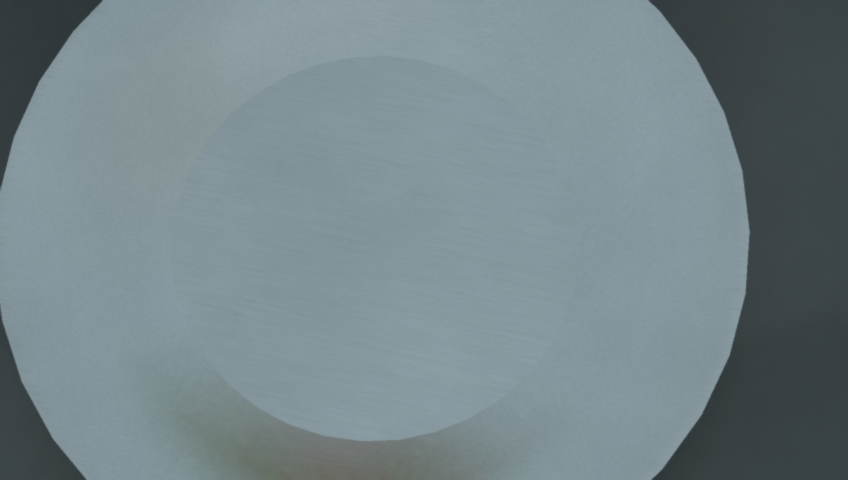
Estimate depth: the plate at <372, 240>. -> 39.3 centimetres.
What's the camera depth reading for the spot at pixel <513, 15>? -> It's roughly 40.7 centimetres from the lens.
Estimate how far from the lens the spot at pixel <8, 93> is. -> I'd say 41.3 centimetres.
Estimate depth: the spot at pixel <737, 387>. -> The camera is 38.4 centimetres from the spot at pixel <737, 387>.
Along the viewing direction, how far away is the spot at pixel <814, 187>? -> The depth is 40.3 centimetres.
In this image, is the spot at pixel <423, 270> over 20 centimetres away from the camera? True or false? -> true
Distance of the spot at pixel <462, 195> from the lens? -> Looks like 39.8 centimetres.
